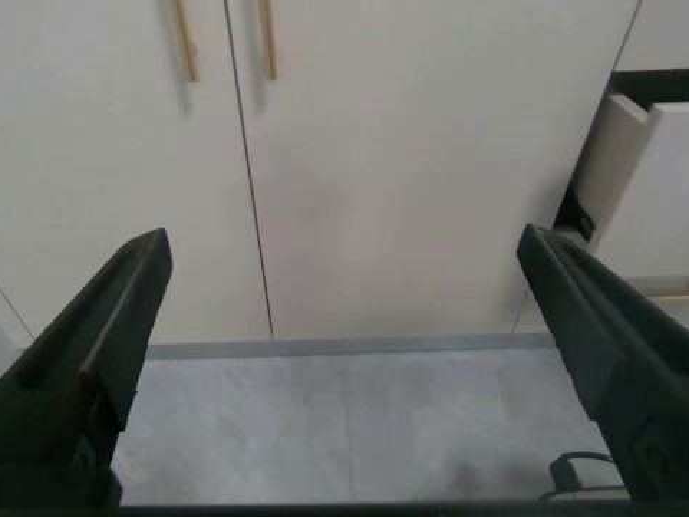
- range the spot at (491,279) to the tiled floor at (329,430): 0.35m
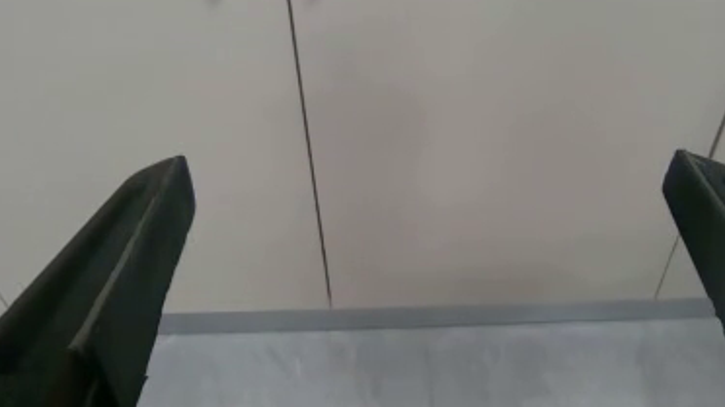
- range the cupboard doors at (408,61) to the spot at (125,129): 0.27m
